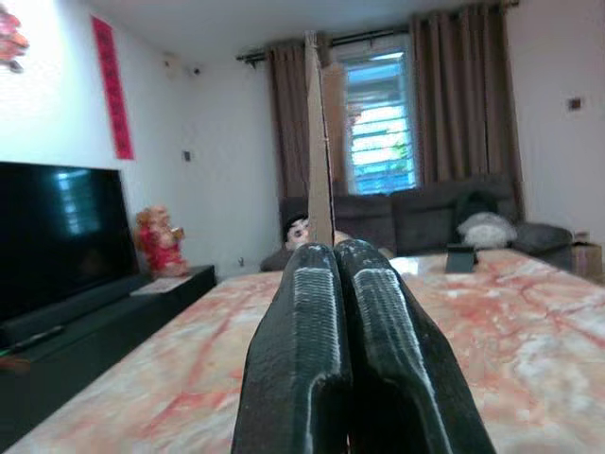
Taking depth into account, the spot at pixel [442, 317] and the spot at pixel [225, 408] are 383 millimeters apart.
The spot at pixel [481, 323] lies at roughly 589 millimeters from the camera.
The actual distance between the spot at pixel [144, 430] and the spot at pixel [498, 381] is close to 402 millimeters.
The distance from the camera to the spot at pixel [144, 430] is 422 millimeters.
